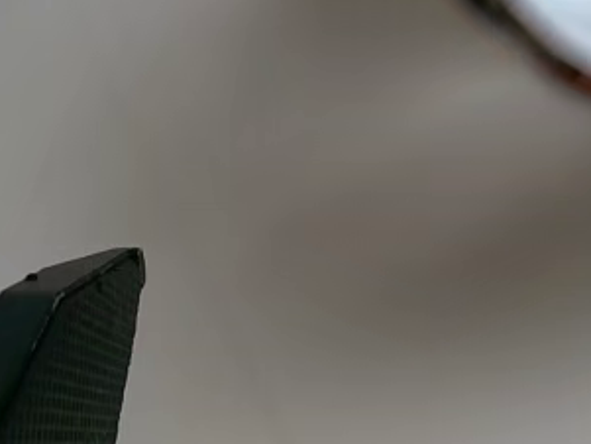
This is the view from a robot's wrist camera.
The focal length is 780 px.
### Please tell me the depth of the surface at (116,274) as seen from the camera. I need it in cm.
Depth: 9.2 centimetres.

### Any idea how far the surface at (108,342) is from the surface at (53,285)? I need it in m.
Roughly 0.013 metres.

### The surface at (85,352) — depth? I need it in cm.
About 8.1 centimetres.

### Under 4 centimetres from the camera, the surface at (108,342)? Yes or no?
no

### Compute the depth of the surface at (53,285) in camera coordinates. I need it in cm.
Approximately 7.9 centimetres.

